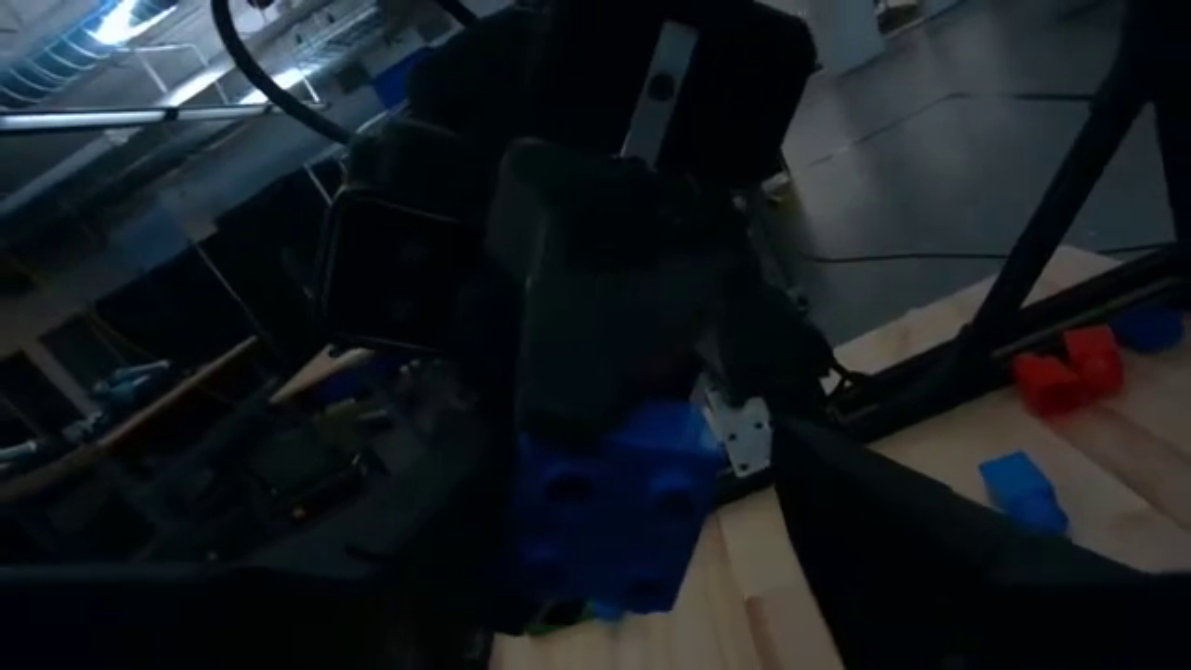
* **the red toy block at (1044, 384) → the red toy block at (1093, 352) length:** 4.7 centimetres
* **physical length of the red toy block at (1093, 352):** 6.0 centimetres
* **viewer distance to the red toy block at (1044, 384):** 48.3 centimetres
